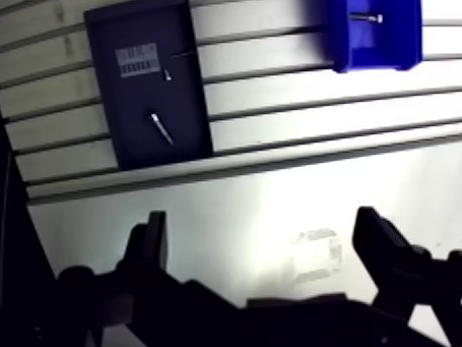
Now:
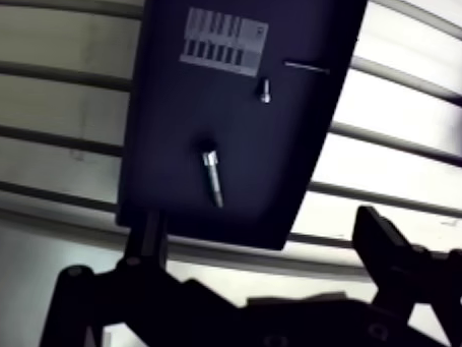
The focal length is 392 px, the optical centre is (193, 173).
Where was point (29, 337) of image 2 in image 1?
hidden
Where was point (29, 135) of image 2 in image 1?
[64, 143]
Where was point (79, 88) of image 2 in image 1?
[80, 109]
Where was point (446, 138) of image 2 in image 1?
[295, 56]
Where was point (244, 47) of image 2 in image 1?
[148, 58]
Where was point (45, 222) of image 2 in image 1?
[86, 191]
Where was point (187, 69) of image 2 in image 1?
[126, 80]
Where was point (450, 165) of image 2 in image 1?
[309, 71]
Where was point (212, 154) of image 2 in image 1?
[153, 115]
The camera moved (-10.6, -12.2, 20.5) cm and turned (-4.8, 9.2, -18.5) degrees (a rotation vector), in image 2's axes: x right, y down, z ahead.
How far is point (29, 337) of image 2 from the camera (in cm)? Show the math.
Same point in image 1: hidden, so can't triangulate
Depth by eye ≈ 36.8 cm
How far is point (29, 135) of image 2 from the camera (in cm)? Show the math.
Same point in image 1: (64, 143)
Lens distortion: too large to triangulate
Depth by eye ≈ 27.6 cm
